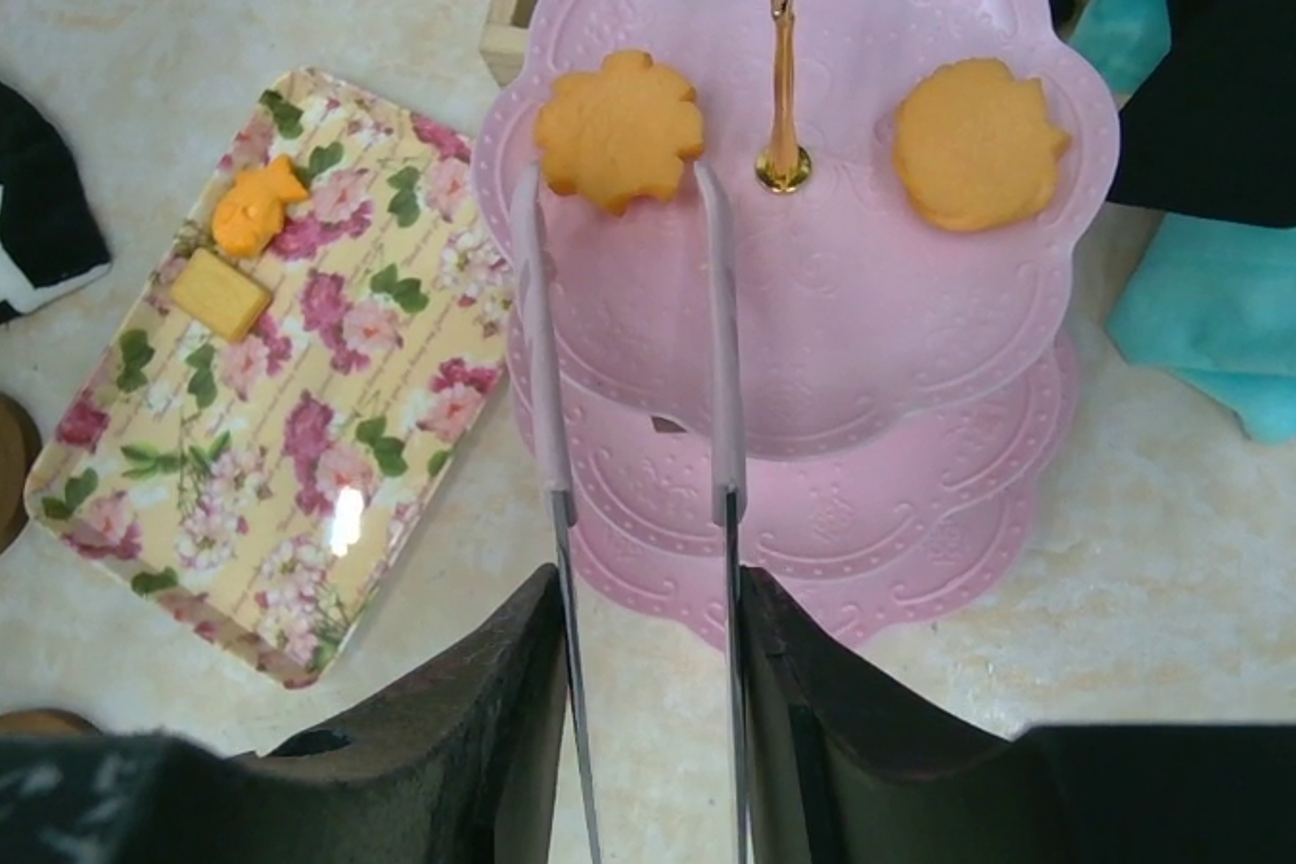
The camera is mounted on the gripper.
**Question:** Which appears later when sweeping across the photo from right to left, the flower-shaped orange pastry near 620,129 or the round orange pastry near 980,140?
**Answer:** the flower-shaped orange pastry

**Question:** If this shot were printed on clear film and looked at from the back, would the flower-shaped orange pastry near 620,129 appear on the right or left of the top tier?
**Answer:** right

